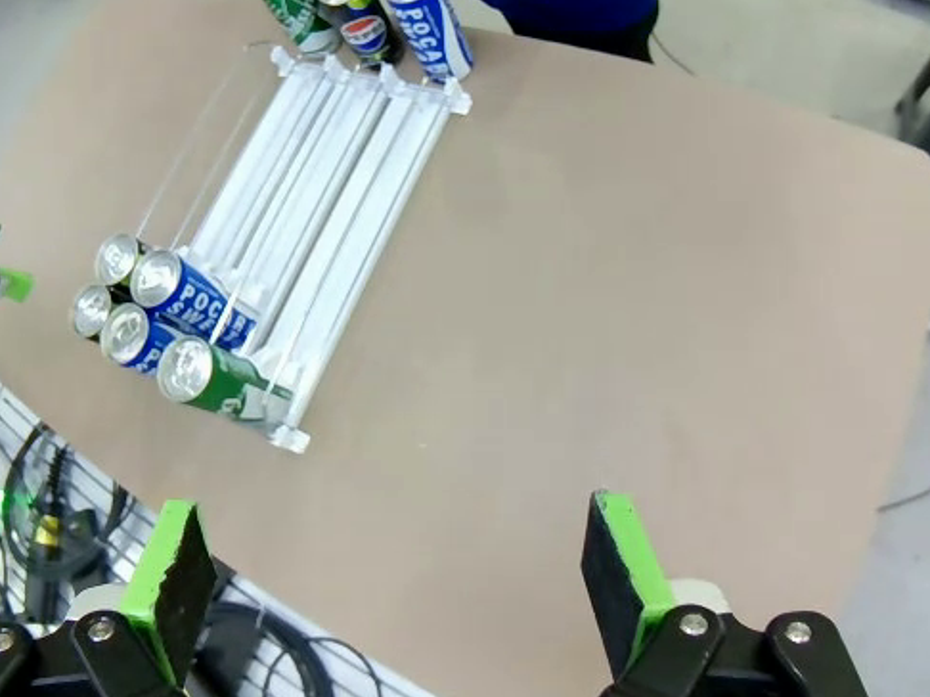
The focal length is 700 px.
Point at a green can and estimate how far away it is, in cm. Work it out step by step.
Pixel: (201, 376)
Opposite edges: (211, 411), (236, 357)
Apparent span = √((236 - 211)² + (411 - 357)²) = 60 px
Actual span ≈ 4.7 cm
Distance = focal length · actual span / apparent span = 700 · 4.7 / 60 = 54.8 cm
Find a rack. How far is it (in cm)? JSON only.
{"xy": [289, 219], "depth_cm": 69.4}
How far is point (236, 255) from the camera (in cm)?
70.1
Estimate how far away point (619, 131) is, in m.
0.611
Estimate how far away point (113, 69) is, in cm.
89.9
